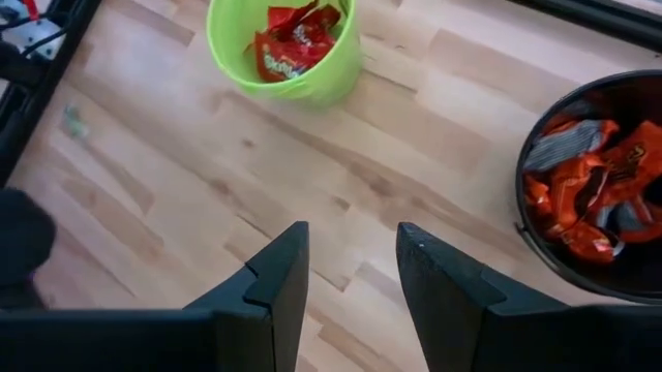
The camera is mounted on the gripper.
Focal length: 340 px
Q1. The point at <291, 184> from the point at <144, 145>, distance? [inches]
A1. about 9.3 inches

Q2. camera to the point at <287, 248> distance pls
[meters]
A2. about 0.084 meters

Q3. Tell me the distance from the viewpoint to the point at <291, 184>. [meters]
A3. about 0.403 meters

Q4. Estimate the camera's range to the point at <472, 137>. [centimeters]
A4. about 34.8 centimeters

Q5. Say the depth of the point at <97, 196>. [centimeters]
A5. about 49.3 centimeters

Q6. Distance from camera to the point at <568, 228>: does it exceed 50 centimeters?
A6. nope

